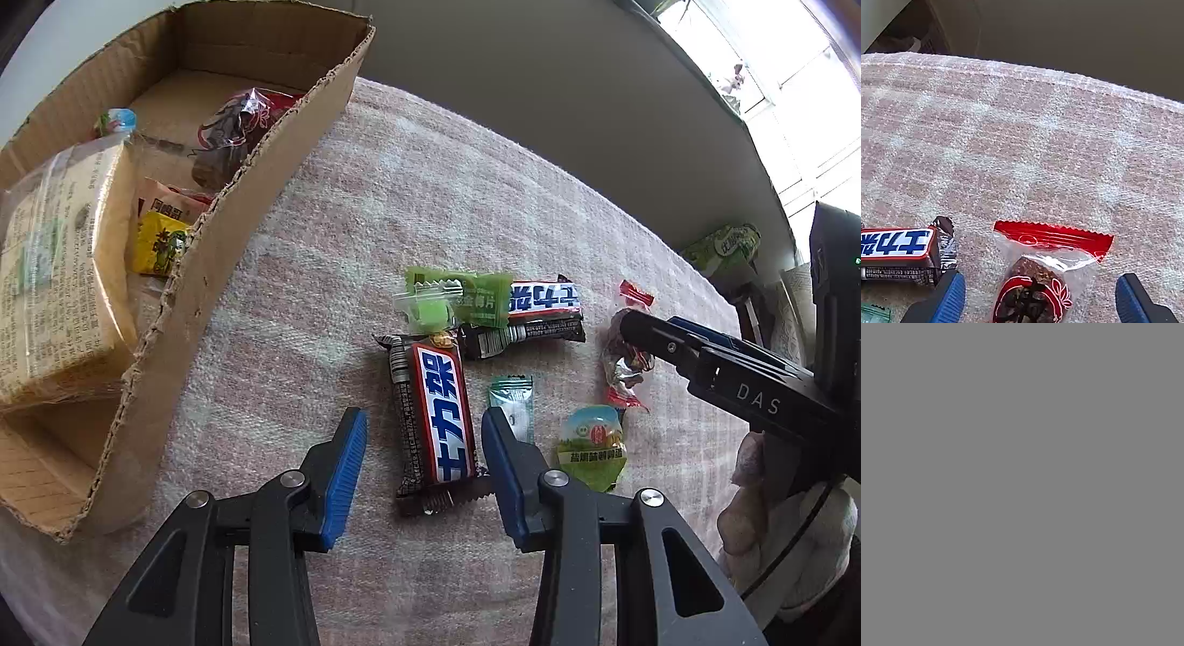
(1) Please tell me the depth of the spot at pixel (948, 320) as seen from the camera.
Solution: The spot at pixel (948, 320) sits about 3.5 in away.
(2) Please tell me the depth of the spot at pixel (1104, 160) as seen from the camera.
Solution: The spot at pixel (1104, 160) sits about 6.7 in away.
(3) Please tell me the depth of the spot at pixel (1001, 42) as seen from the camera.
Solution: The spot at pixel (1001, 42) sits about 26.4 in away.
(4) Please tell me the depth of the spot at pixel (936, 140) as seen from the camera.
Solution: The spot at pixel (936, 140) sits about 7.6 in away.
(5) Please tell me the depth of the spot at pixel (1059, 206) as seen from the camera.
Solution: The spot at pixel (1059, 206) sits about 6.3 in away.
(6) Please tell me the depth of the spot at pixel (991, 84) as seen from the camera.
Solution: The spot at pixel (991, 84) sits about 8.2 in away.
